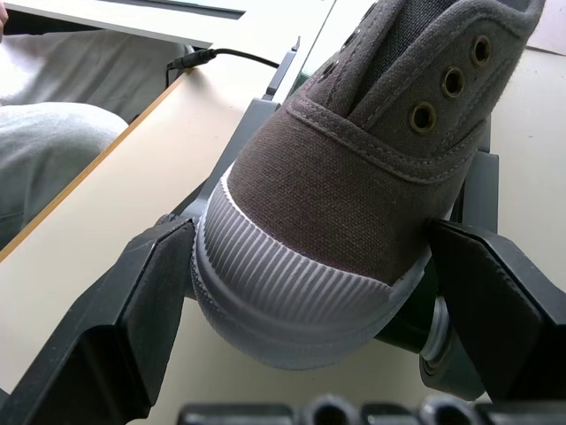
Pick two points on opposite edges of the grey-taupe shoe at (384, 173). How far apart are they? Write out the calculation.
Actual size ≈ 5.6 cm
Endpoints: (269, 120), (452, 204)
Size in the image = √((452 - 269)² + (204 - 120)²) = 201 px
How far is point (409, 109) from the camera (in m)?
0.081
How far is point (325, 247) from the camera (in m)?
0.084
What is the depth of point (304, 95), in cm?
8.8
